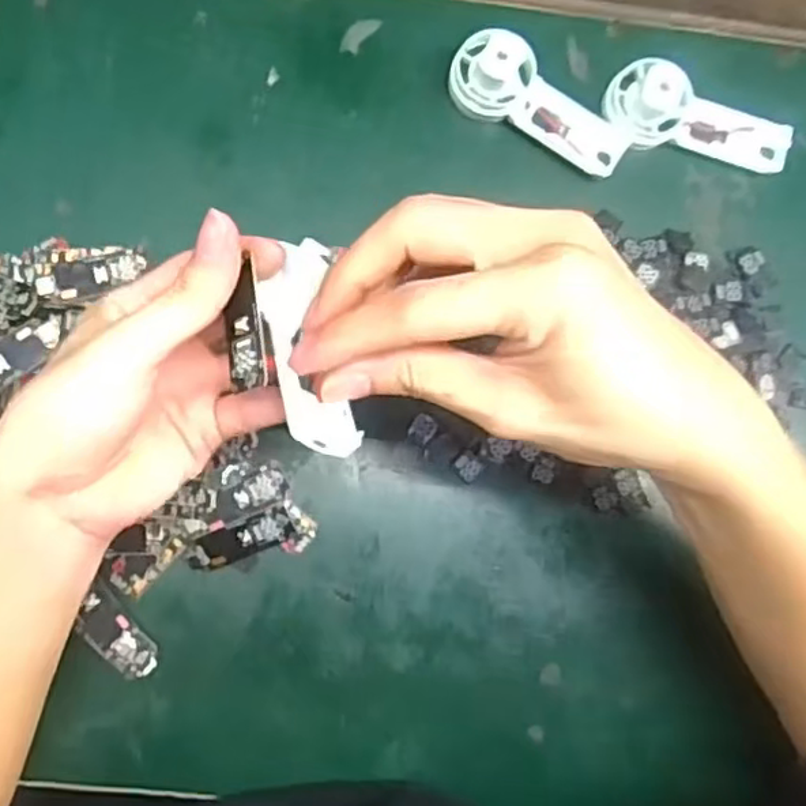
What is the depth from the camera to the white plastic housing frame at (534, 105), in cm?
38.9
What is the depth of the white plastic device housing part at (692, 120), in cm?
39.2
